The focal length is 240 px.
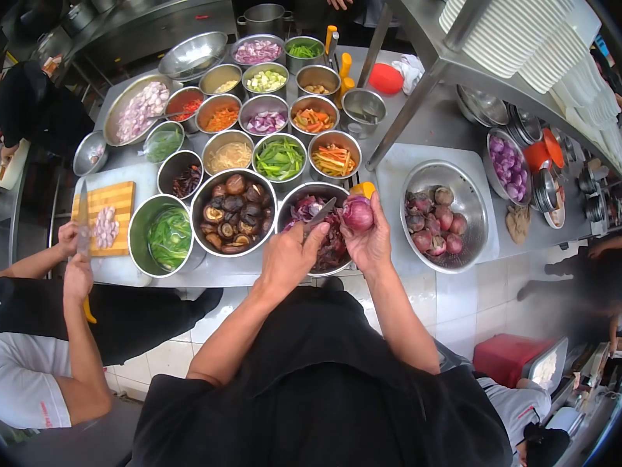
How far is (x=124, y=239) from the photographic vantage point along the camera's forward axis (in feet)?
1.60

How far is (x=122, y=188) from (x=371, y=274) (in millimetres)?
665

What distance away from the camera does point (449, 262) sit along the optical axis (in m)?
0.51

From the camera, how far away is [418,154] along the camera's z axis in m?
0.59

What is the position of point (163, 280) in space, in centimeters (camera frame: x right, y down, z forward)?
(-38.4, 12.7, 52.9)

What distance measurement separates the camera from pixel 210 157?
1.713 ft

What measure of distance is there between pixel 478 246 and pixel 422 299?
101.0cm

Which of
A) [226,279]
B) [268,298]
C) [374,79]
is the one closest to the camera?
[268,298]

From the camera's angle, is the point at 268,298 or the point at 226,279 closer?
the point at 268,298

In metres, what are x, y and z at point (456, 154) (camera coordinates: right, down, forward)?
(0.448, -0.237, 0.604)

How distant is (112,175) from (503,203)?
1360 millimetres

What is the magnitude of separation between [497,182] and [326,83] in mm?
608

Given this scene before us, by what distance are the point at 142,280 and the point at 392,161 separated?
0.74m

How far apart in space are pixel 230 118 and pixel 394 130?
17.13 inches

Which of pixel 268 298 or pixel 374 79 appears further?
pixel 374 79

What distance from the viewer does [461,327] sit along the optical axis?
1.32 meters

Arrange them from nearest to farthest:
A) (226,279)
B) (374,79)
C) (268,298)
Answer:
(268,298)
(226,279)
(374,79)

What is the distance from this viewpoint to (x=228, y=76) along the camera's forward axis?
1.929ft

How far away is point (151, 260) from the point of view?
0.49m

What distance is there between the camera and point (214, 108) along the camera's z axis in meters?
0.57

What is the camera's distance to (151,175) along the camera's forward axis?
0.53 m

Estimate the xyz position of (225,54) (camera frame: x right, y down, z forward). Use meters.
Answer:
(-0.250, -0.537, 0.532)
